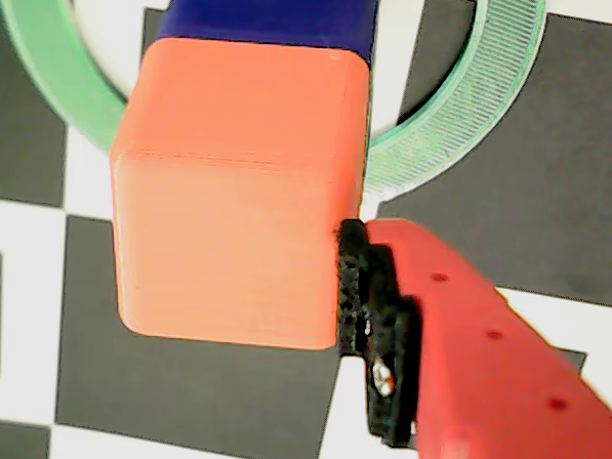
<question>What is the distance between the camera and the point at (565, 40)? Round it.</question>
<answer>Maybe 9cm.</answer>
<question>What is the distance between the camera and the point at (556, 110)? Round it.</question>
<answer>Maybe 10cm.</answer>
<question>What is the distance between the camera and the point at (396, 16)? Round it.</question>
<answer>Maybe 9cm.</answer>
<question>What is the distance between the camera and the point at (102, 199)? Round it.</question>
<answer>Maybe 11cm.</answer>
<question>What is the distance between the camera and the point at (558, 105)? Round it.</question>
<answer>Maybe 10cm.</answer>
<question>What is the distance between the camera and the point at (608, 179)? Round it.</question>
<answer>Maybe 10cm.</answer>
